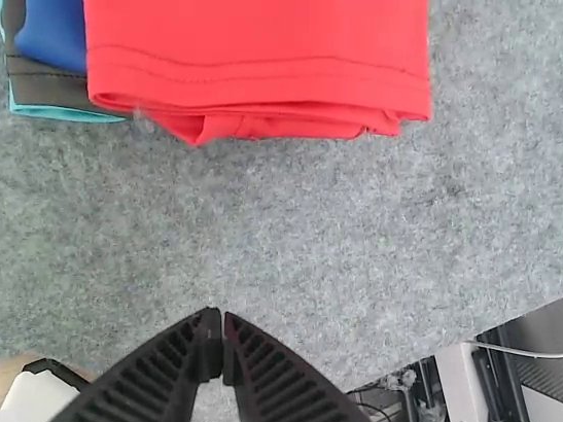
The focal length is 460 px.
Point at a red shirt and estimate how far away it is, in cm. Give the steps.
Location: (254, 62)
Edge pixels: (88, 72), (428, 72)
Span in pixels = 428 − 88 = 340 px
Actual span ≈ 13.4 cm
Distance from the camera = focal length × actual span / span in pixels = 460 × 13.4 / 340 = 18.1 cm
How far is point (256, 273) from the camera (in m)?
0.267
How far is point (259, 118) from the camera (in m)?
0.174
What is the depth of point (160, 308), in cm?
25.4
